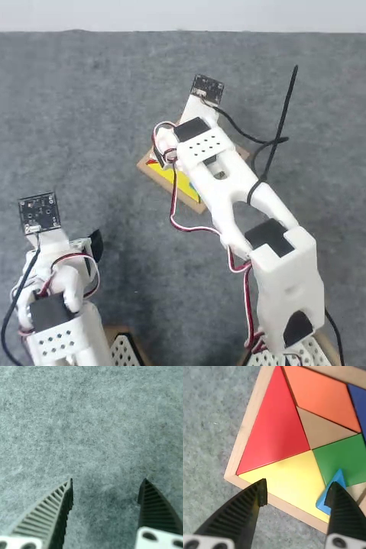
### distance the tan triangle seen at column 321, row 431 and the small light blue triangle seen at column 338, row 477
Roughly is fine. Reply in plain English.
The distance of the tan triangle seen at column 321, row 431 from the small light blue triangle seen at column 338, row 477 is about 4 centimetres.

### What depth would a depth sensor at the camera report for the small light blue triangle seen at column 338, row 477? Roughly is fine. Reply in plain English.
The small light blue triangle seen at column 338, row 477 is at a depth of 14 centimetres.

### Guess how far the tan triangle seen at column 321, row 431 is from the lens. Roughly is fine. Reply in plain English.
The z-distance from the camera to the tan triangle seen at column 321, row 431 is 14 centimetres.

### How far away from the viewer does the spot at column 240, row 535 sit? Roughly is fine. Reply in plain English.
The spot at column 240, row 535 is at a depth of 8 centimetres.

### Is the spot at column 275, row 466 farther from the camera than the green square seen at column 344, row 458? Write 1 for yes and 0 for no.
1

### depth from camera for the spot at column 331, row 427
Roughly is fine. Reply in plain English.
The spot at column 331, row 427 appears at a camera distance of 14 centimetres.

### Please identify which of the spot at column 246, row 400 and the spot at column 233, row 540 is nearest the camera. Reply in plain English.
From the camera's viewpoint, the closer of the spot at column 246, row 400 and the spot at column 233, row 540 is the spot at column 233, row 540.

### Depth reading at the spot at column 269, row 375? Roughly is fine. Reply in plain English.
The distance between the lens and the spot at column 269, row 375 is 15 centimetres.

